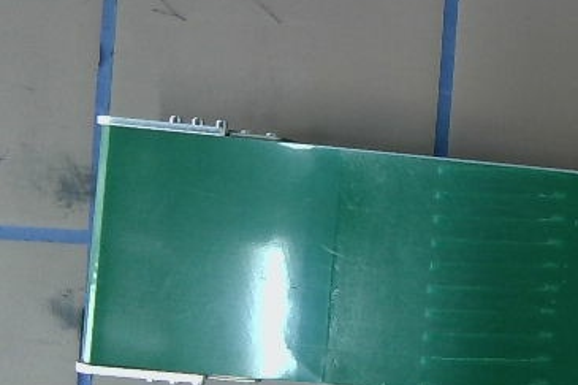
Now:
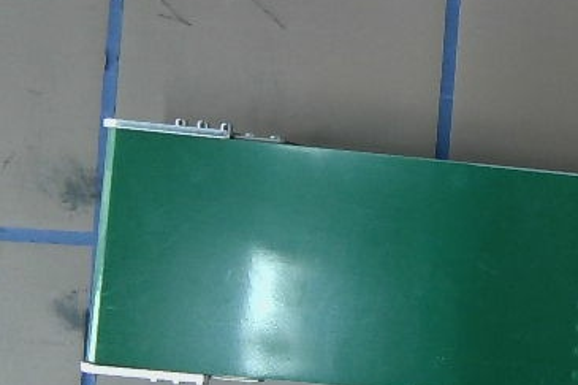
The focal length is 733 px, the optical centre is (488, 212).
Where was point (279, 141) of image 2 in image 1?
[275, 139]
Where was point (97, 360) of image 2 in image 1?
[92, 360]
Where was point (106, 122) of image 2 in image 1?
[100, 119]
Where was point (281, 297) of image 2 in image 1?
[278, 296]
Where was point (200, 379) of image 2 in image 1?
[196, 379]
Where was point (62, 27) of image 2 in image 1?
[56, 23]
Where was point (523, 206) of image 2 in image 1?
[523, 204]
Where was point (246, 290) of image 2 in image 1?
[243, 290]
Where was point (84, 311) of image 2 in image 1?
[80, 310]
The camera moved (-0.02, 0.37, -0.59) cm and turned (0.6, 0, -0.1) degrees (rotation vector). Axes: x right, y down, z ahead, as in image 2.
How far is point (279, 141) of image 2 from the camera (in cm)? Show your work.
Match in image 1: (275, 139)
Lens distortion: small
Corrected for the turn = (275, 139) rotated by (-0.6, 0, 0.1) degrees = (275, 146)
Disparity in y = 146 - 141 = 5 px, too small to triangulate
Depth ≈ 46.1 cm
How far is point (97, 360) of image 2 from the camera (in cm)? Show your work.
Match in image 1: (92, 360)
Lens distortion: small
Corrected for the turn = (92, 360) rotated by (-0.6, 0, 0.1) degrees = (91, 367)
Disparity in y = 367 - 360 = 7 px, too small to triangulate
Depth ≈ 45.9 cm
